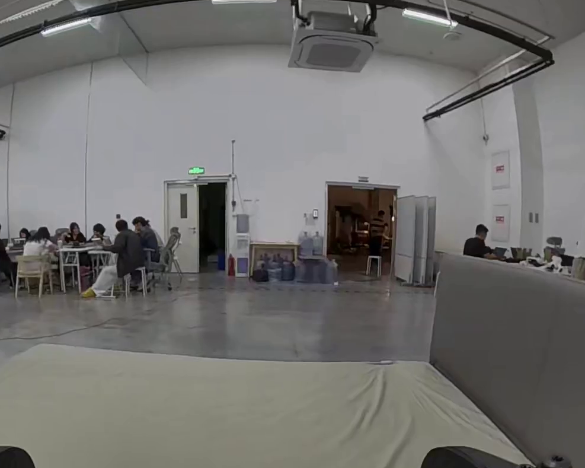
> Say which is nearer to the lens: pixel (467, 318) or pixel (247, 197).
Pixel (467, 318)
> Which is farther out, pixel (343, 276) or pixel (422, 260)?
Pixel (343, 276)
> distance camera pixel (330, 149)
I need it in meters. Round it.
7.3 m
